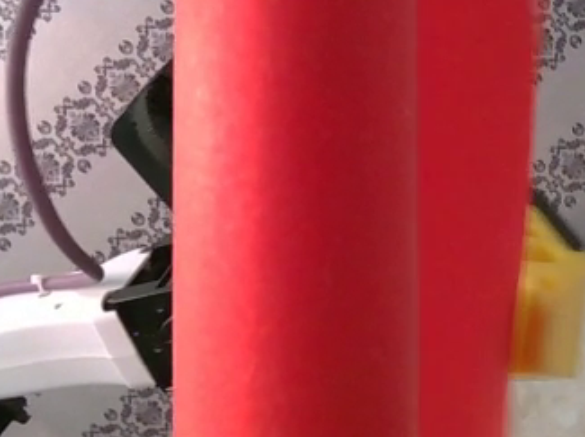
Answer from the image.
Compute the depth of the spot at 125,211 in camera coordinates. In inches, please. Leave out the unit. 29.1
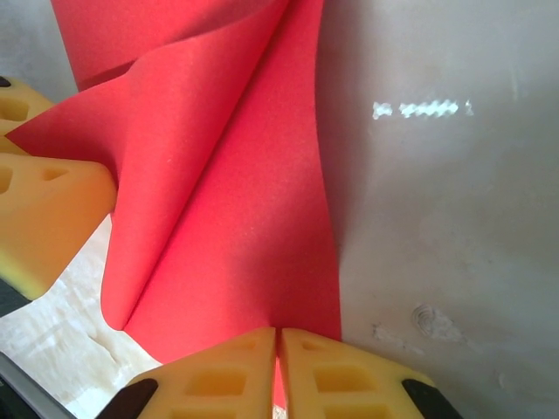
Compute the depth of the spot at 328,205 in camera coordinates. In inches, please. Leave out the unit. 2.7
